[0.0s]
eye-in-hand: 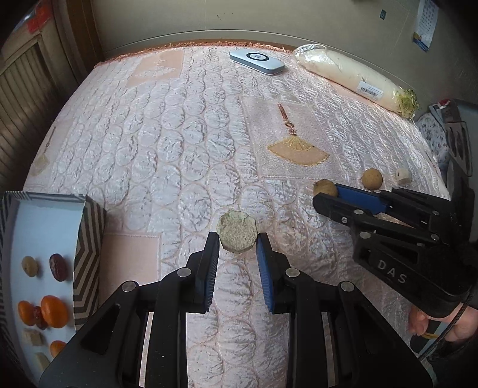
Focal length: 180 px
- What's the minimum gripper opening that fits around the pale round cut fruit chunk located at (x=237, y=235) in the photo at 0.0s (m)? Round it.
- The estimated width of the pale round cut fruit chunk located at (x=237, y=235) in the photo at 0.0s is 0.03 m.
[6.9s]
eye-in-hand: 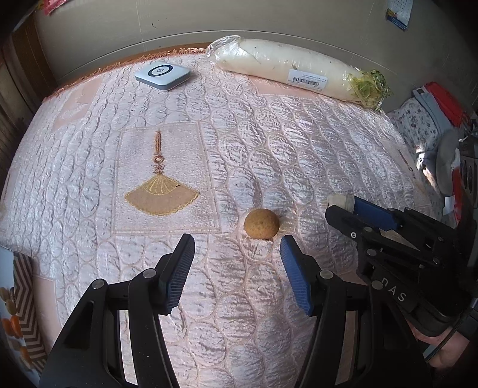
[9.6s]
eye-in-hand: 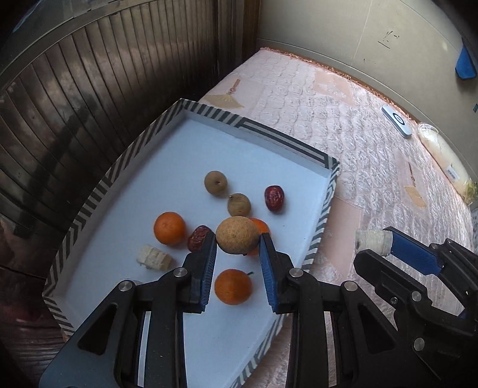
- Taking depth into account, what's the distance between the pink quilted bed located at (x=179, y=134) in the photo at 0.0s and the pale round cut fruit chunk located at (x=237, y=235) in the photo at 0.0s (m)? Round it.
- Measured in 3D, the distance from the pink quilted bed located at (x=179, y=134) in the photo at 0.0s to the pale round cut fruit chunk located at (x=237, y=235) in the photo at 0.0s is 0.13 m.
